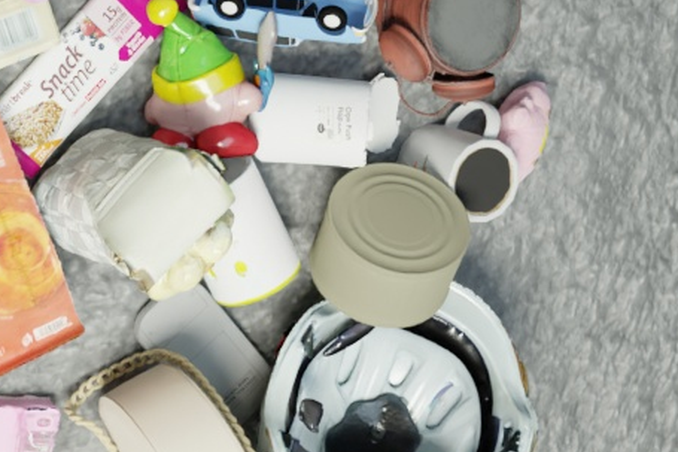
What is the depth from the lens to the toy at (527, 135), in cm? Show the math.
Opposite edges: (523, 83), (521, 179)
True size parallel to the image plane ≈ 8.9 cm
Size in the image = sqrt((523 - 521)^2 + (179 - 83)^2) = 96 px
Focal length ≈ 1370 px
Depth = focal length * true size / size in the image = 1370 * 8.9 / 96 = 127.0 cm
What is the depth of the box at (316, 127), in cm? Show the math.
Opposite edges: (250, 121), (400, 121)
True size parallel to the image plane ≈ 13.1 cm
Size in the image = 400 - 250 = 150 px
Depth = focal length * true size / size in the image = 1370 * 13.1 / 150 = 119.6 cm
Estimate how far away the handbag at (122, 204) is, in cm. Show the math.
Opposite edges: (56, 160), (224, 252)
True size parallel to the image plane ≈ 15.2 cm
Size in the image = sqrt((224 - 56)^2 + (252 - 160)^2) = 192 px
Depth = focal length * true size / size in the image = 1370 * 15.2 / 192 = 108.5 cm
